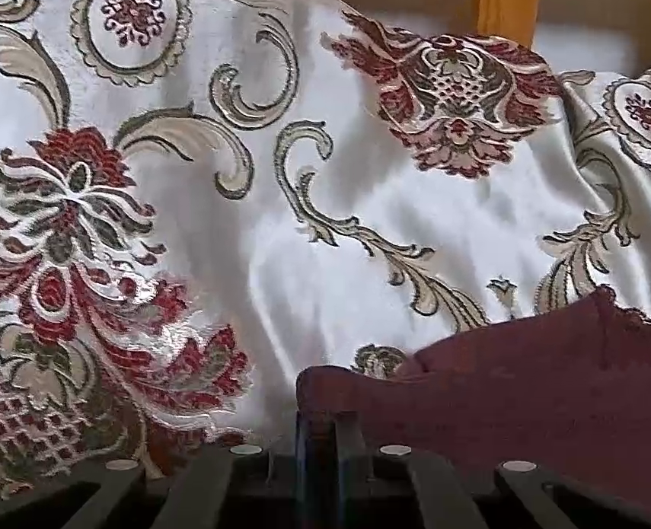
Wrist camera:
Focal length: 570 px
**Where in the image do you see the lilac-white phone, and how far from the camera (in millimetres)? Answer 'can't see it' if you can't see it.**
can't see it

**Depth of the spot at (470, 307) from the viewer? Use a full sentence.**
Looking through the camera, the spot at (470, 307) is about 245mm away.

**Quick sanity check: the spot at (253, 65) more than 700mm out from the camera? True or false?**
False.

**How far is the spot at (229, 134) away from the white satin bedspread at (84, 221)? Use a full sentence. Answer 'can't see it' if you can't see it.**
Measured point to point, the spot at (229, 134) and the white satin bedspread at (84, 221) are 97mm apart.

